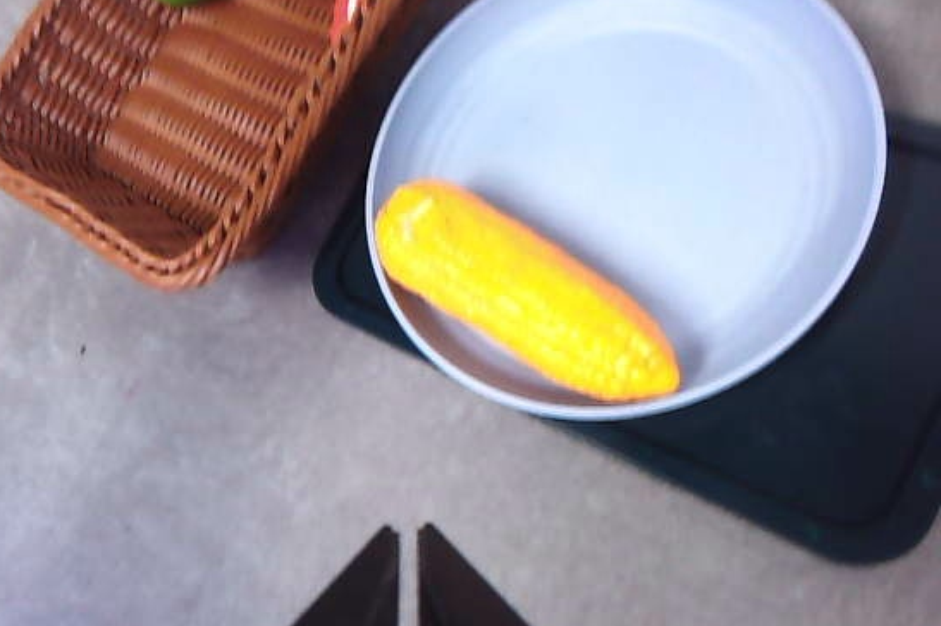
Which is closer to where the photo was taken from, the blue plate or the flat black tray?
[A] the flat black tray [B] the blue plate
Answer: A
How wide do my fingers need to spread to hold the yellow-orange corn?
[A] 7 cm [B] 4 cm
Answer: B
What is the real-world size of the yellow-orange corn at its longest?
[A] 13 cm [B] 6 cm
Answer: A
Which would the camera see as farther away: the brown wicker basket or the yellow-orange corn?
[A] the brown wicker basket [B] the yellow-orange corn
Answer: A
